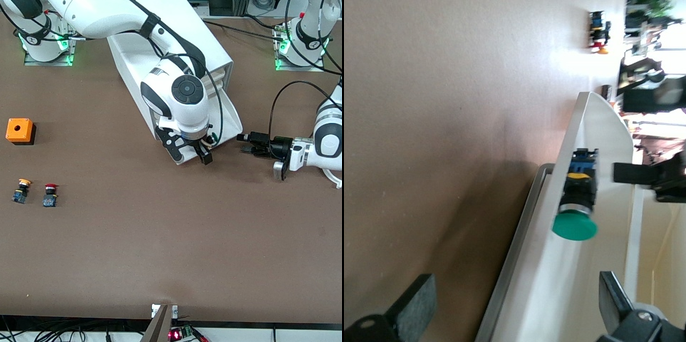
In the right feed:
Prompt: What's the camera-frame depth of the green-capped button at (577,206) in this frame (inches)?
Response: Around 8.5 in

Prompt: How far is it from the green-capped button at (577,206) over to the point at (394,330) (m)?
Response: Around 0.147 m

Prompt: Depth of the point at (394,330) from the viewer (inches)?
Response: Around 4.3 in

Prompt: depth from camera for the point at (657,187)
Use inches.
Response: Around 11.0 in

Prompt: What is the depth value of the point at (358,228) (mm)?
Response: Around 159 mm

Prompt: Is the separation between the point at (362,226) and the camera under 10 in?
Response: Yes

